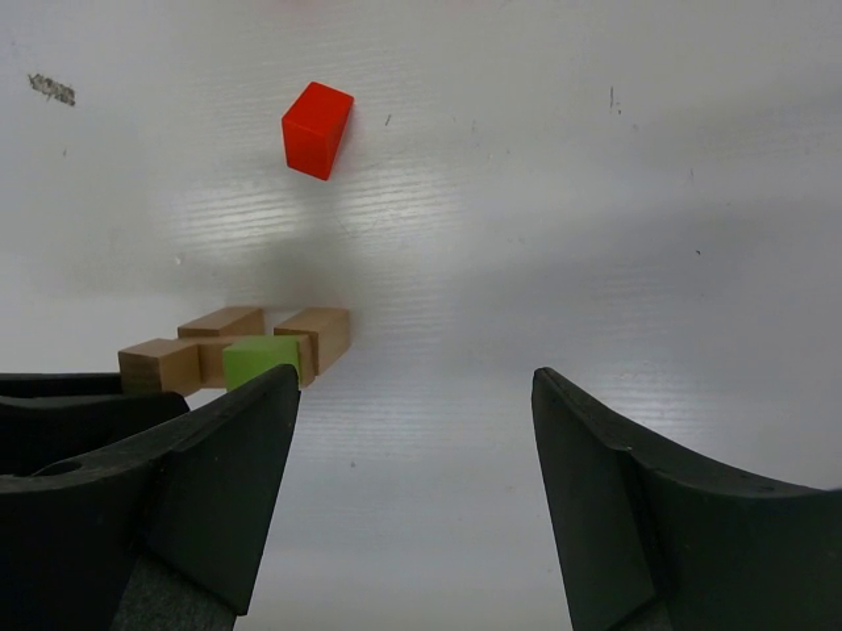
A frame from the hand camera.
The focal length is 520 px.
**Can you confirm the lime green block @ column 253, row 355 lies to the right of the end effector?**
No.

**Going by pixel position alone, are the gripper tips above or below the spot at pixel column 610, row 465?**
Above.

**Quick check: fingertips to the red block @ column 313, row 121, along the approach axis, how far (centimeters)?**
16.3 centimetres.

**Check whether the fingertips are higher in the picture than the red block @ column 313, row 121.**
No.

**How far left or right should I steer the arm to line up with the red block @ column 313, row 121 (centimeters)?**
Left: 5.6 centimetres.

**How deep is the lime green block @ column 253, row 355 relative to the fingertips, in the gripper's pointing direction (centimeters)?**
4.9 centimetres.

